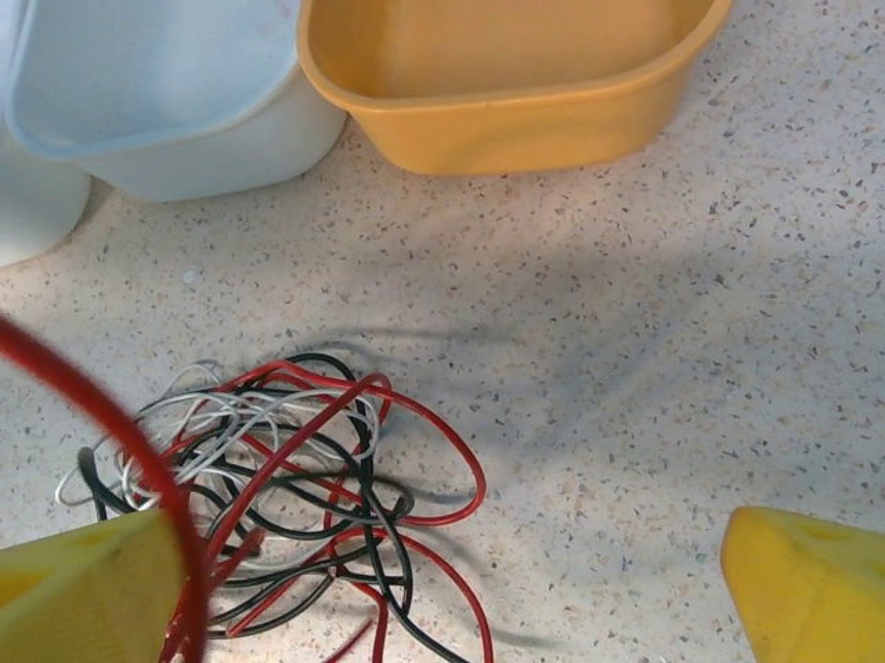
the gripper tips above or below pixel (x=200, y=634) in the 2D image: above
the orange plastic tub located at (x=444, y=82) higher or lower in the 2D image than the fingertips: higher
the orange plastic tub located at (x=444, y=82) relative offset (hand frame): 0.2 centimeters left, then 6.7 centimeters up, then 23.2 centimeters forward
